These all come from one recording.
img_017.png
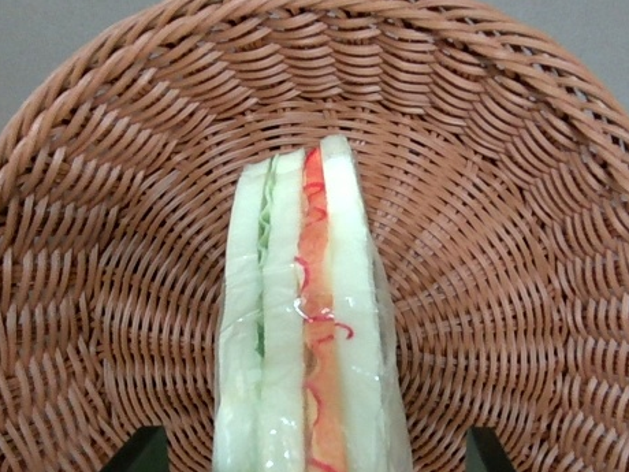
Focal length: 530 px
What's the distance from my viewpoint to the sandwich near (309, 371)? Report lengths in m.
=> ~0.149 metres
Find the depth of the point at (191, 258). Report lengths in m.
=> ~0.245 metres
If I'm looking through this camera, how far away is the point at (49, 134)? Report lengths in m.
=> ~0.204 metres
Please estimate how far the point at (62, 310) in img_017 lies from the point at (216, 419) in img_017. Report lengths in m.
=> ~0.124 metres
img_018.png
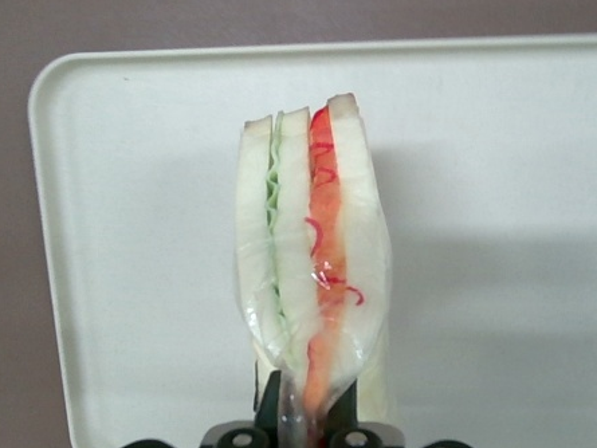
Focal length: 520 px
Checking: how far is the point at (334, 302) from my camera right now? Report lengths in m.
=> ~0.150 metres
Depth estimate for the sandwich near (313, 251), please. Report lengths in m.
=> ~0.159 metres
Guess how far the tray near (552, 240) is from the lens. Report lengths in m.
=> ~0.281 metres
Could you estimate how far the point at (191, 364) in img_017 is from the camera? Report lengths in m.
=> ~0.248 metres
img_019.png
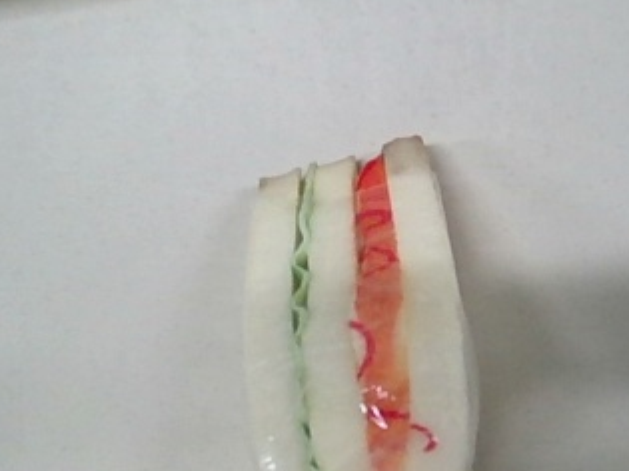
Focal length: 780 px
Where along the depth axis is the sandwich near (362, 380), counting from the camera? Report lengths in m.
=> ~0.156 metres
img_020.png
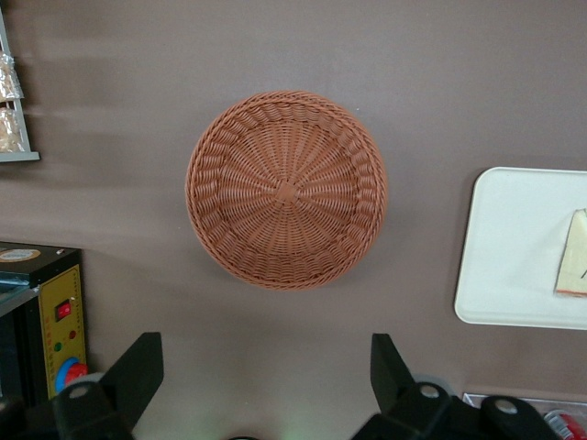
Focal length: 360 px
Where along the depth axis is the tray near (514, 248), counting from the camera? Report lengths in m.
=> ~0.578 metres
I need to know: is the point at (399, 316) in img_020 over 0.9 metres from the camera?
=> No
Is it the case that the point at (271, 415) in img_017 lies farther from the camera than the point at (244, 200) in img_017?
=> No
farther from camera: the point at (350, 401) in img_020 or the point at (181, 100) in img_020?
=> The point at (350, 401) in img_020
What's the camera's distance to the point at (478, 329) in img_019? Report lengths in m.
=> ~0.216 metres
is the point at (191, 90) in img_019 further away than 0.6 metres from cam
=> No
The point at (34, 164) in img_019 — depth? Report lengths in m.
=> ~0.240 metres
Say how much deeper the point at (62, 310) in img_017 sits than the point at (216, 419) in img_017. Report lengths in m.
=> ~0.090 metres
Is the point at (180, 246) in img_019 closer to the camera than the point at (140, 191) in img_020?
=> Yes
